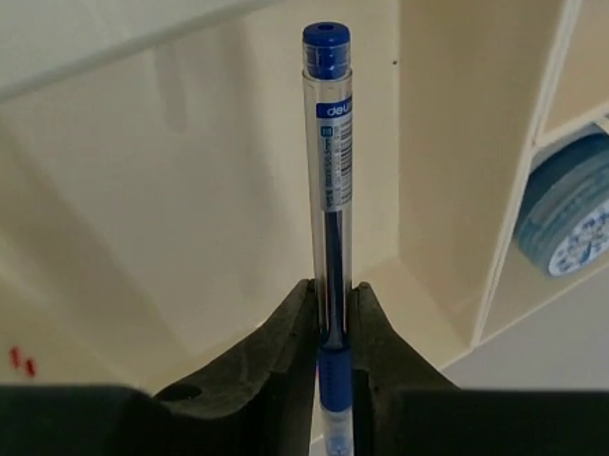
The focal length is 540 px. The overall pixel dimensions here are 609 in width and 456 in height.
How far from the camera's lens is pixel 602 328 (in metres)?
0.324

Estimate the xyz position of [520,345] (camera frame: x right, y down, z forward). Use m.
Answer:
(0.135, 0.074, 0.327)

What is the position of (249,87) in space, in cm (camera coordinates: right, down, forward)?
(-1.8, -4.6, 17.9)

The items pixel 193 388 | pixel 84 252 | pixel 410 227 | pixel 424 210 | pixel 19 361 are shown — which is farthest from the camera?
pixel 410 227

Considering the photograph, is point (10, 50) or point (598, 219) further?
point (598, 219)

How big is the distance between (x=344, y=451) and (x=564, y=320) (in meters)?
0.224

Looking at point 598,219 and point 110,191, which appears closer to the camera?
point 110,191

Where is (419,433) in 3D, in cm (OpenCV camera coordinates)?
(0.7, 1.2, 3.2)

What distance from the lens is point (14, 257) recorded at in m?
0.187

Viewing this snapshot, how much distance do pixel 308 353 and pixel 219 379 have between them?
46 millimetres

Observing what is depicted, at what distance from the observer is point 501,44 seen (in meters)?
0.139

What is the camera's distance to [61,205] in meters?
0.180

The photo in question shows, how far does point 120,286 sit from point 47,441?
0.196 meters

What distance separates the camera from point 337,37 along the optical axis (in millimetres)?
96

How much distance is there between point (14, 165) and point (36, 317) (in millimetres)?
66

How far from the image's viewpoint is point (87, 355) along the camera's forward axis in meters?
0.237

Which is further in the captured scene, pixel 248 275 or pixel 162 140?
pixel 248 275

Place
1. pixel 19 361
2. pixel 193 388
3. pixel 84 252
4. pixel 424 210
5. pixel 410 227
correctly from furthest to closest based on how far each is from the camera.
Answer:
1. pixel 410 227
2. pixel 424 210
3. pixel 84 252
4. pixel 19 361
5. pixel 193 388

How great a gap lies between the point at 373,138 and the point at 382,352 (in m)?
0.146

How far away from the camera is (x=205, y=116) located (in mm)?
180

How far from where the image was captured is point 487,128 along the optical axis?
16.3cm

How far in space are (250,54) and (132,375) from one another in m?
0.173

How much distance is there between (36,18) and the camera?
87mm
